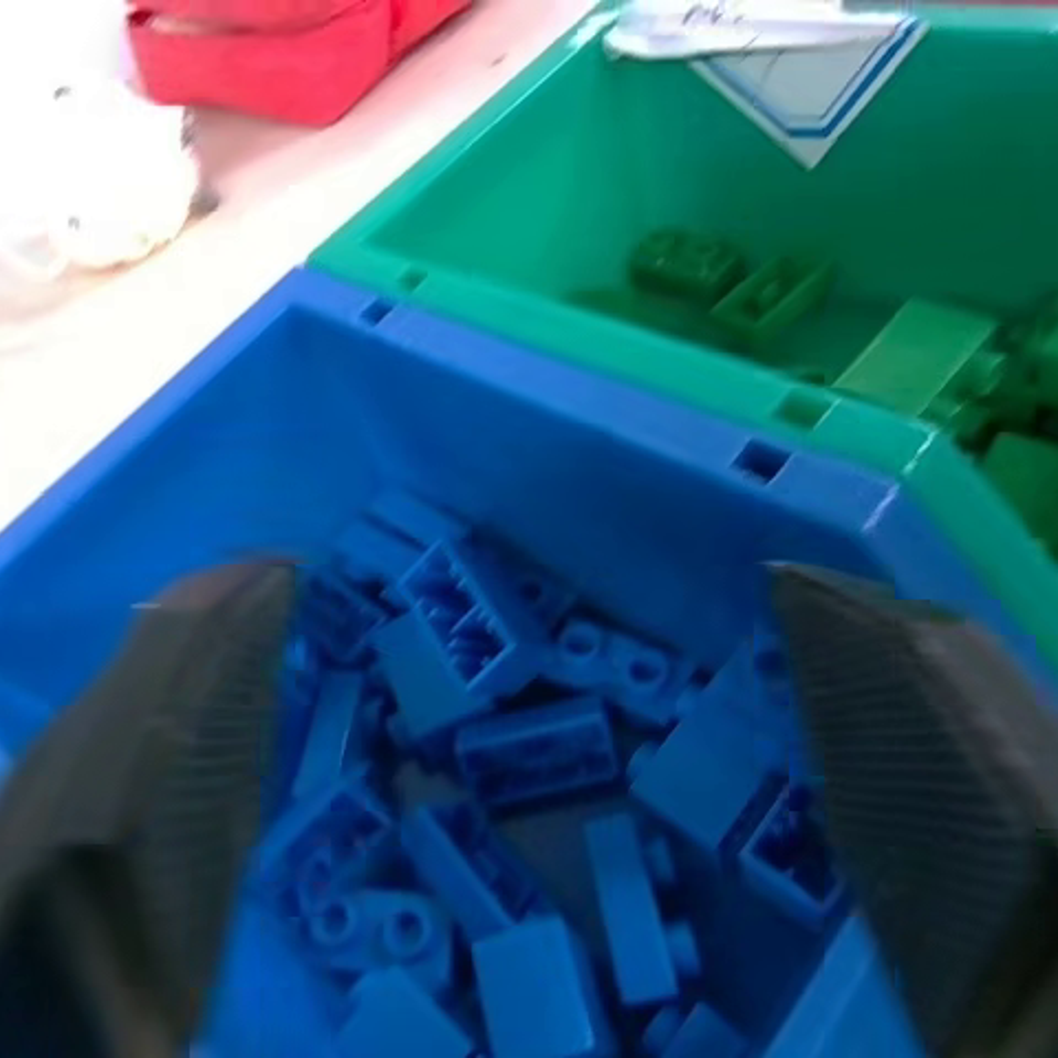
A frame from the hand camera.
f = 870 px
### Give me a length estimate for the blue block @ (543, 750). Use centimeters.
about 3.5 centimeters

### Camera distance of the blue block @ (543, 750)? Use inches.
about 7.6 inches

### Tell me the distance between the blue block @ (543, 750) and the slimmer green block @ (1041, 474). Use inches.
about 5.0 inches

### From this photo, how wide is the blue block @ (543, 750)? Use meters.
about 0.019 meters

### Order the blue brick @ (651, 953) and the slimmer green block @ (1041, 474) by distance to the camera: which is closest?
the blue brick

